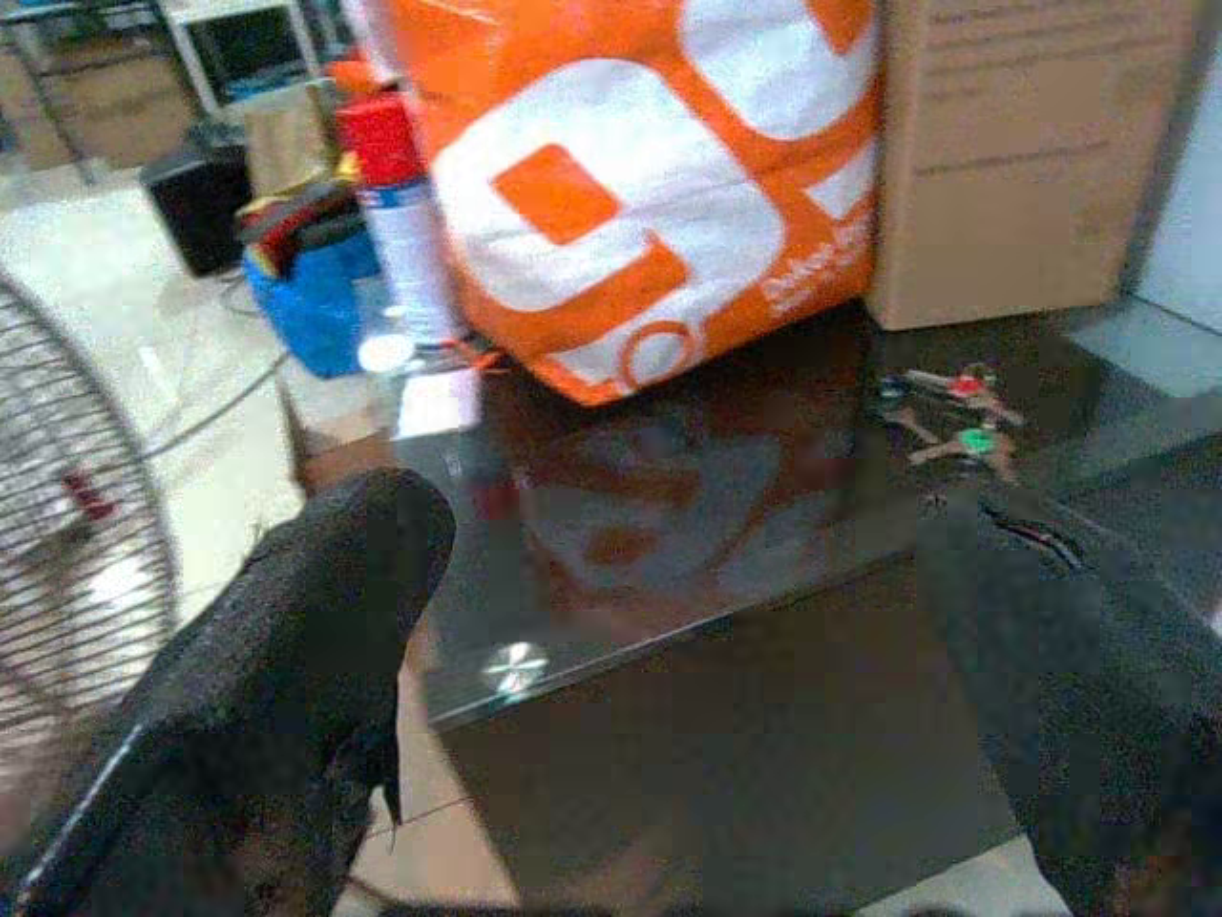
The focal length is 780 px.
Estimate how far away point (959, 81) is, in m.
0.461
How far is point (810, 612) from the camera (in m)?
0.407
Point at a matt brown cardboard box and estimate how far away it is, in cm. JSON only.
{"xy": [1020, 142], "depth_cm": 48.6}
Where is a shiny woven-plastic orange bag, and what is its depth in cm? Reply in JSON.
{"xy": [650, 172], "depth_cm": 45.4}
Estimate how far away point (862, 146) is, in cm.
50.4
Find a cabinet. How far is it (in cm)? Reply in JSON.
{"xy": [631, 575], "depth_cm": 42.3}
